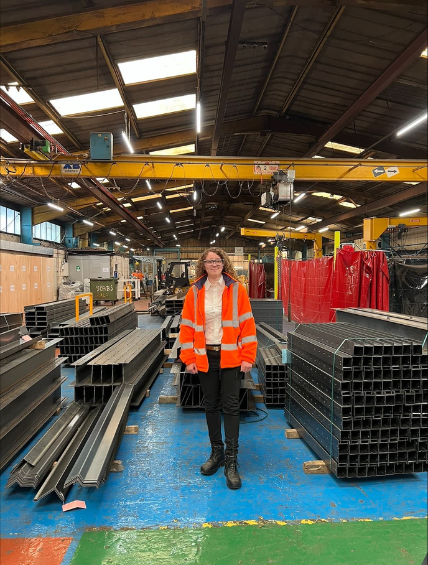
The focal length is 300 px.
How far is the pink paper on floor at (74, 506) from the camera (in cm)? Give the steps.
Endpoints: (62, 507), (85, 504)
Physical size: about 20.7 cm
Size in the image = sqrt((85 - 62)^2 + (507 - 504)^2) = 23 px
Depth = focal length * physical size / size in the image = 300 * 20.7 / 23 = 270.0 cm
